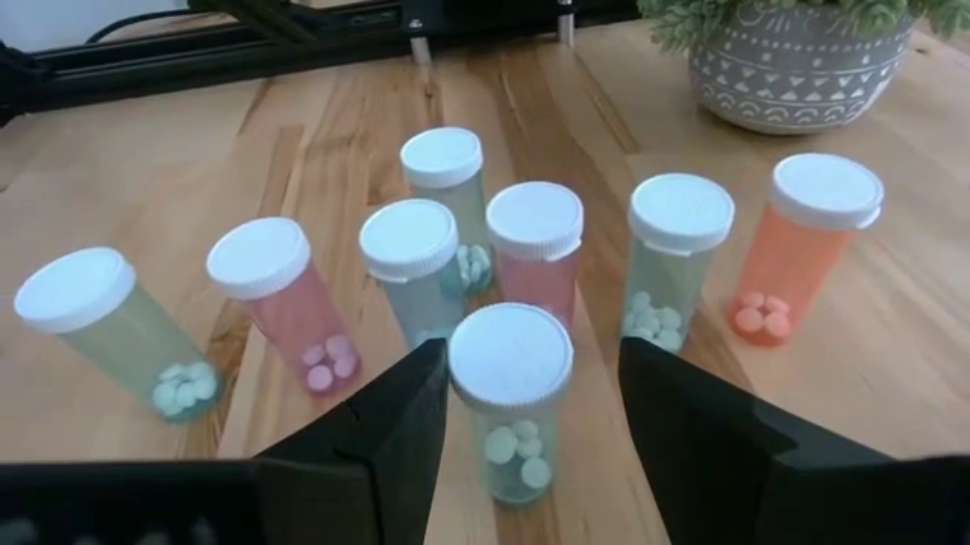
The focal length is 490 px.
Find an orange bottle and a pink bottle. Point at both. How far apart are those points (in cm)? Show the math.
Orange bottle: at (826, 189), depth: about 12.9 cm
Pink bottle: at (258, 264), depth: about 13.1 cm
Gap in the image plane: about 15.3 cm
Depth gap = 13.1 - 12.9 = 0.2 cm
Total distance = sqrt(gap in the image plane^2 + depth gap^2) = sqrt(15.3^2 + 0.2^2) = 15.3 cm
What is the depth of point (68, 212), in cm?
26.4
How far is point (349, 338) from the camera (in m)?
0.17
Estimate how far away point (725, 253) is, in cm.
19.8
